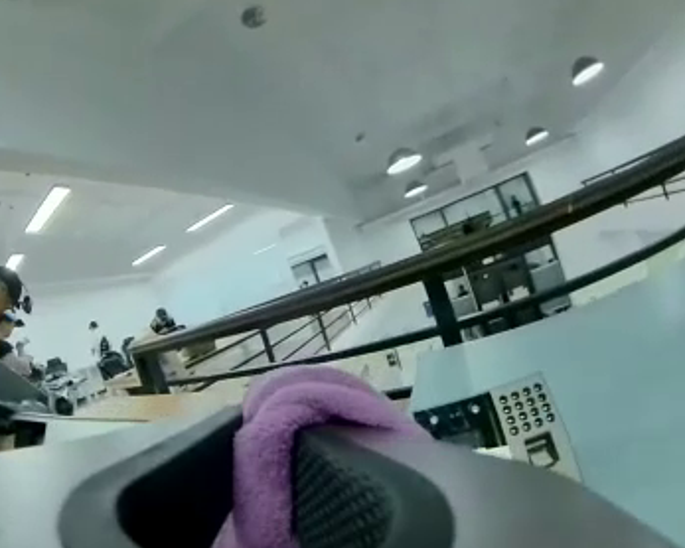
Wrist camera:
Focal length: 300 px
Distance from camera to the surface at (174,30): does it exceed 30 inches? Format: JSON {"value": true}
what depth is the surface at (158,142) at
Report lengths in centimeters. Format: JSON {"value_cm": 189.9}
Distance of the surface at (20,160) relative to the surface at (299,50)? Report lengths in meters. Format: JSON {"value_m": 2.831}
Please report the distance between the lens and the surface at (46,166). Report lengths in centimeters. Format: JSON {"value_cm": 115.5}
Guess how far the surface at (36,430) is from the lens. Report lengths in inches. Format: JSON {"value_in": 4.1}
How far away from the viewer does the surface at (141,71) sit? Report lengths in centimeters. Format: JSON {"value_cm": 176.2}
